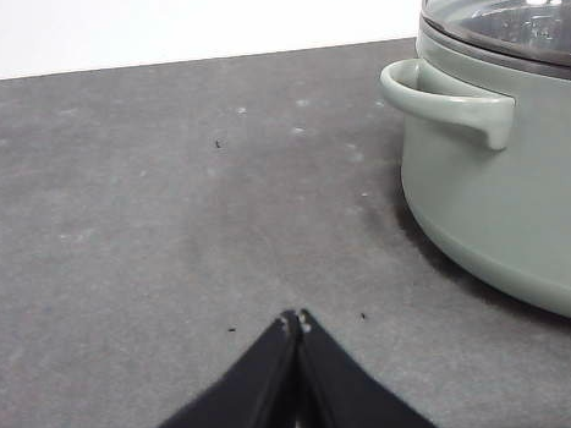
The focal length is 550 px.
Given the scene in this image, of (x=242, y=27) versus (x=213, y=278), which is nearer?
(x=213, y=278)

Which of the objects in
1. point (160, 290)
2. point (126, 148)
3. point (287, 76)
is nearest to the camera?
point (160, 290)

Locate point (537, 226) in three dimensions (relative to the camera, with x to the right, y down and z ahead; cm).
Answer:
(11.8, 0.6, 26.0)

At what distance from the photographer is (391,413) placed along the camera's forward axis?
0.274ft

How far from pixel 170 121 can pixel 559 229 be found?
0.416 m

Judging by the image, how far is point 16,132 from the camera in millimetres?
575

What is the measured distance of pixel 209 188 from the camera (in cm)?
44.6

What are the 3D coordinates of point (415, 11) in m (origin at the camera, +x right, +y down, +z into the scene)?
(0.181, -0.283, 0.777)

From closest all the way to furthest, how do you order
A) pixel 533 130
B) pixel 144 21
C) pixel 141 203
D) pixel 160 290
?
pixel 533 130 < pixel 160 290 < pixel 141 203 < pixel 144 21

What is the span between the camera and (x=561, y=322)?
0.970 feet

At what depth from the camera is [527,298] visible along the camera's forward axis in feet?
0.941

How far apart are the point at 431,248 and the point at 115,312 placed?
0.654 ft

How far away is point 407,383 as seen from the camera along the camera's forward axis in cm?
27.0

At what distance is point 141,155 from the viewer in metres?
0.509

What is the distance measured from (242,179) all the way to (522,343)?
251 mm

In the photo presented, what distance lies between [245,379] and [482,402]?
19.9 cm

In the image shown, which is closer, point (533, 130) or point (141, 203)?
point (533, 130)

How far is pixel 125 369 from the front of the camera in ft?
0.945

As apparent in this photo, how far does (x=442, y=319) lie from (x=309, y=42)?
56.1 centimetres

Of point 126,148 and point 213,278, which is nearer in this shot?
point 213,278

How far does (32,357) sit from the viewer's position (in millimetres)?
300

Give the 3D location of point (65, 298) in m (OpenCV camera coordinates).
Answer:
(-0.133, 0.052, 0.340)

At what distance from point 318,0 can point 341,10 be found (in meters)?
0.035
